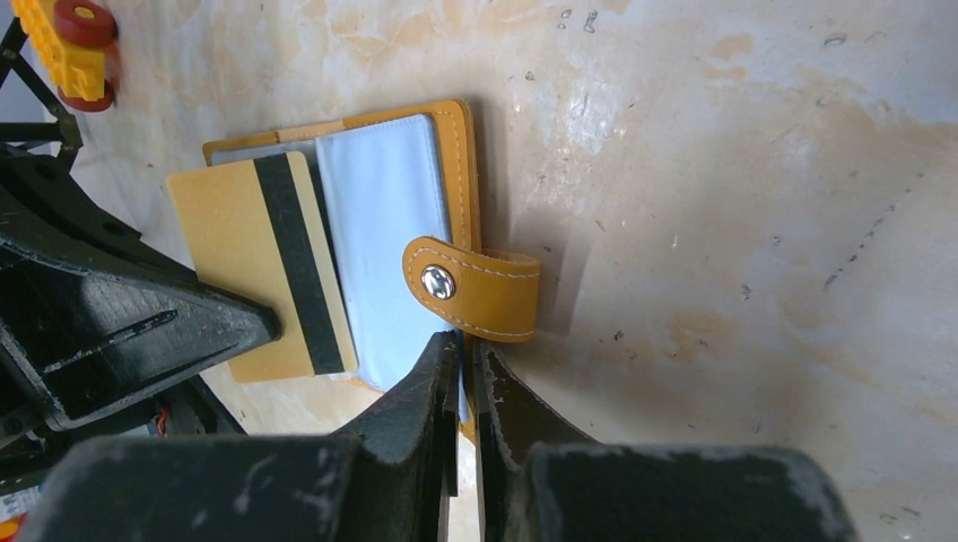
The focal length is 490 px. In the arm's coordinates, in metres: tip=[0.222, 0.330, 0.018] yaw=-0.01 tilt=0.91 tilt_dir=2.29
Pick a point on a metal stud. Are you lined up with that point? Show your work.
Metal stud: pixel (437, 279)
Where the gripper would land, going straight down: (478, 336)
Error right in the picture ~ 0.000 m
Error up in the picture ~ 0.022 m
Picture right, in the arm's axes = (cos(yaw), sin(yaw)) = (cos(-0.01), sin(-0.01)) = (1.000, -0.010)
Picture up, in the arm's axes = (-sin(yaw), cos(yaw)) = (0.010, 1.000)
Move = error right * picture right + error up * picture up = 0.000 * (1.000, -0.010) + 0.022 * (0.010, 1.000) = (0.000, 0.022) m
Target = tip + move = (0.222, 0.330) + (0.000, 0.022) = (0.222, 0.352) m
Distance to move = sqrt(0.000**2 + 0.022**2) = 0.022 m
Lined up (within 0.02 m)? 0.022 >= 0.02, so no
